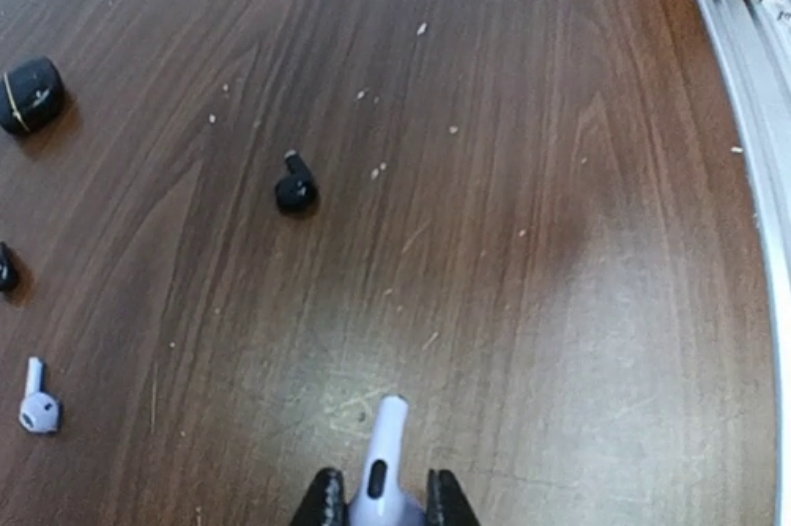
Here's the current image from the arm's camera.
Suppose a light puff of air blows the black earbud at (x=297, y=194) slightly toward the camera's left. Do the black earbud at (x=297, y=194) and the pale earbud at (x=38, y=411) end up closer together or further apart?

Closer together

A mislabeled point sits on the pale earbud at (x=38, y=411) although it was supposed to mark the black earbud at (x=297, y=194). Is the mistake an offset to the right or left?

Left

